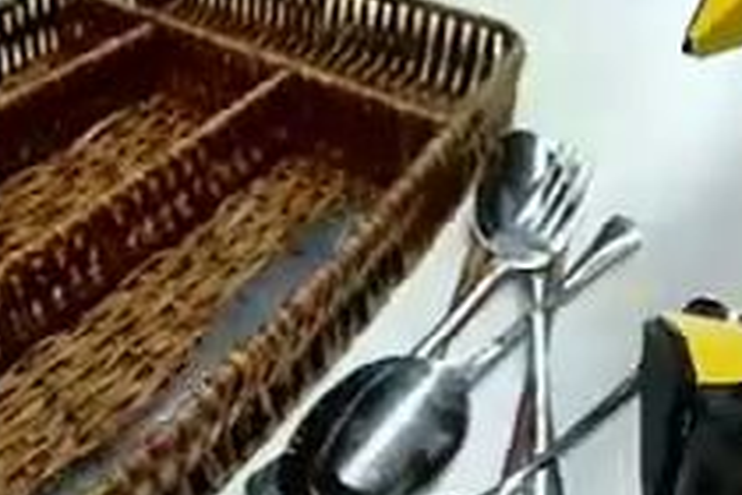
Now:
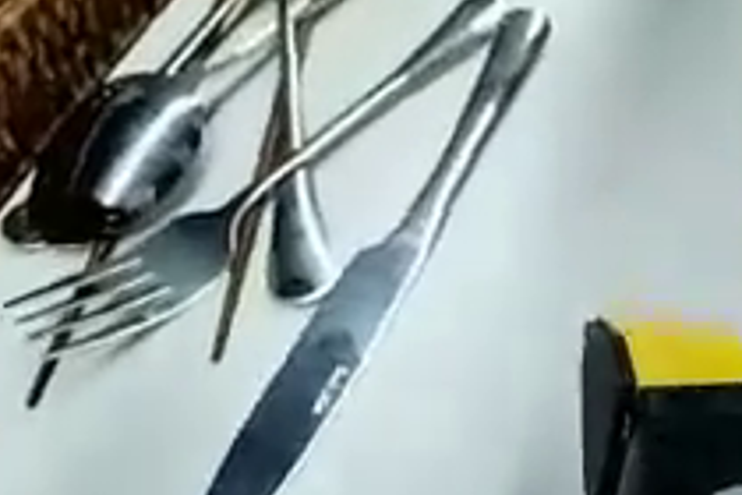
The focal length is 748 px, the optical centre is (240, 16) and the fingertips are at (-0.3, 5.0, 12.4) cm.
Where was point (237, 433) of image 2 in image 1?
out of view
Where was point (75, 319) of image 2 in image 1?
out of view
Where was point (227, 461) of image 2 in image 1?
out of view
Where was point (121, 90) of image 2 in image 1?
[378, 368]
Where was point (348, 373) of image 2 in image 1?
out of view
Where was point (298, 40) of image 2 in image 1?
[545, 330]
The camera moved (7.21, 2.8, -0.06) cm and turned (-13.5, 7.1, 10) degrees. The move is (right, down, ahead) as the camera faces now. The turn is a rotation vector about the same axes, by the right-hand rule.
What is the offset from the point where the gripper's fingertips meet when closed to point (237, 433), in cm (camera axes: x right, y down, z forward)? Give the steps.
Same point in image 1: out of view, so can't triangulate
Depth by eye ≈ 16.8 cm
Right of the camera ≈ -0.1 cm
Down from the camera ≈ 10.5 cm
Offset = (right, down, depth) − fingertips = (-0.1, 10.5, 16.8) − (-0.3, 5.0, 12.4) = (0.2, 5.5, 4.4) cm
Would the fingertips close on that exact spot? no
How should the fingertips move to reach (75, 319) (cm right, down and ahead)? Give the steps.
Same point in image 1: out of view, so can't triangulate
Depth by eye ≈ 19.8 cm
Right of the camera ≈ -4.7 cm
Down from the camera ≈ 8.7 cm
Offset = (right, down, depth) − fingertips = (-4.7, 8.7, 19.8) − (-0.3, 5.0, 12.4) = (-4.4, 3.7, 7.4) cm
Would the fingertips close on that exact spot? no
